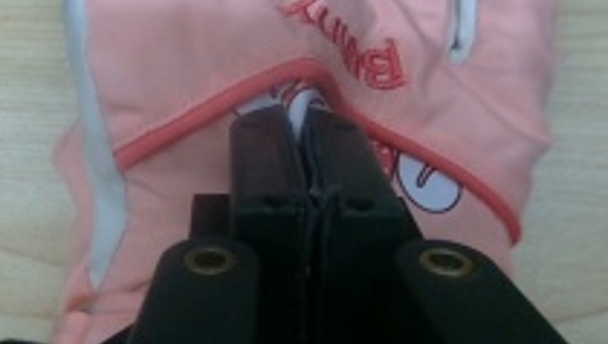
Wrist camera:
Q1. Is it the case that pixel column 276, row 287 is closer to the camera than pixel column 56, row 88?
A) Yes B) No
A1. A

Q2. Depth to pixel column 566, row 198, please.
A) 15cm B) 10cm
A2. A

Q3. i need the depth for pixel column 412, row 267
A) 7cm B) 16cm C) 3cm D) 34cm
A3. A

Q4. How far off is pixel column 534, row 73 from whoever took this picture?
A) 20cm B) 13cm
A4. B

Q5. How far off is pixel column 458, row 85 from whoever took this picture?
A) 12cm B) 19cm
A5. A

